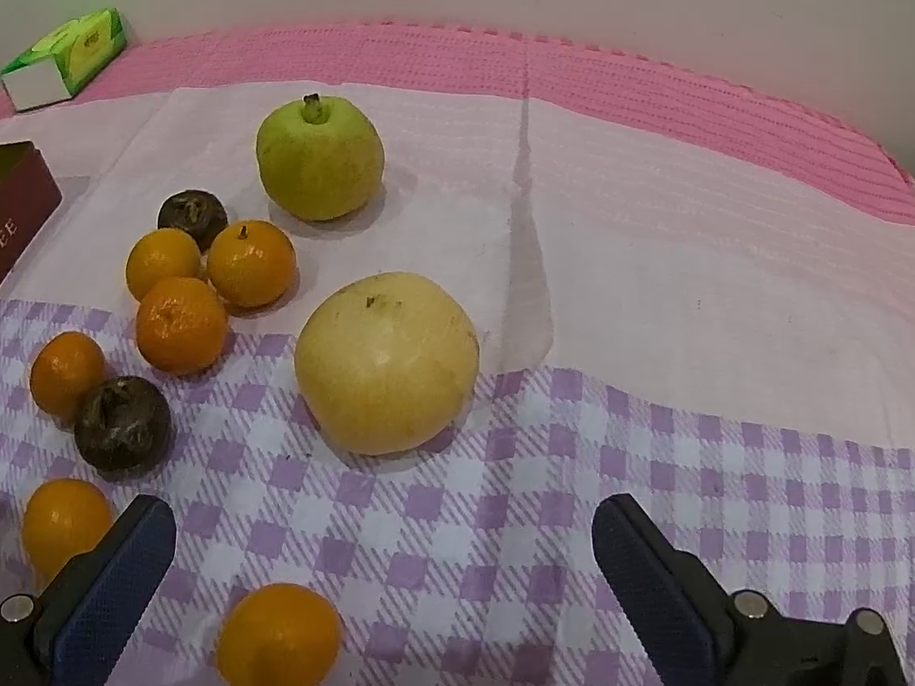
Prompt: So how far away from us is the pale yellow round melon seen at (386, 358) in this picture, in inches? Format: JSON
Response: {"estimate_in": 6.2}

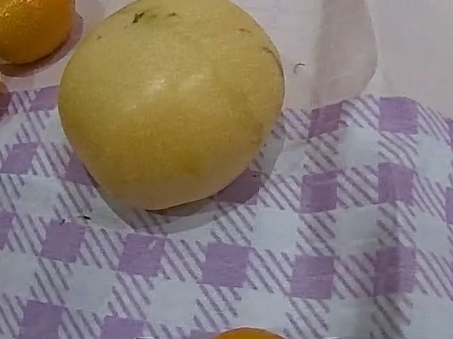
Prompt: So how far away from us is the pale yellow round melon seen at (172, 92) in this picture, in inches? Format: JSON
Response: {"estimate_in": 4.4}

